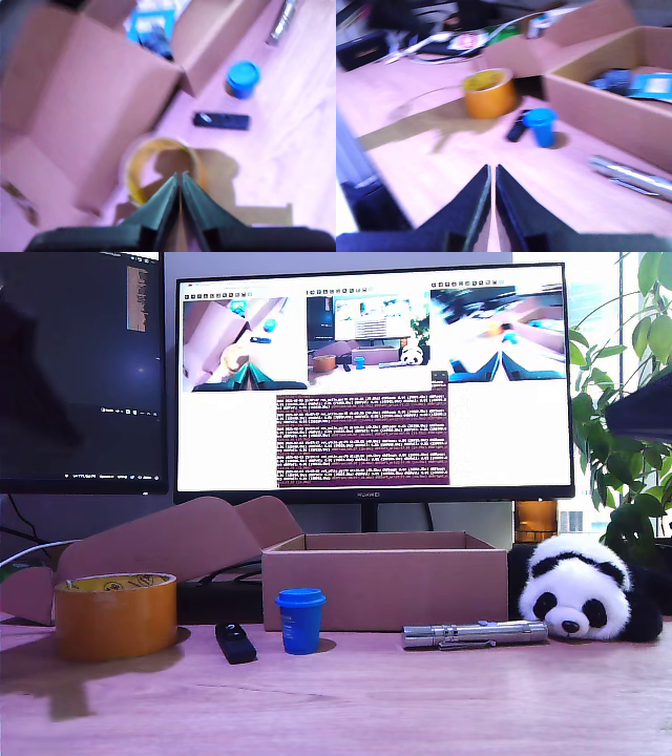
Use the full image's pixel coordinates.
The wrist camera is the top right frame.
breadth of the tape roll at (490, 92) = 8 centimeters
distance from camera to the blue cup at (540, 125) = 35 centimeters
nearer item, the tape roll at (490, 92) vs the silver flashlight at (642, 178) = The silver flashlight
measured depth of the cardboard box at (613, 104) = 31 centimeters
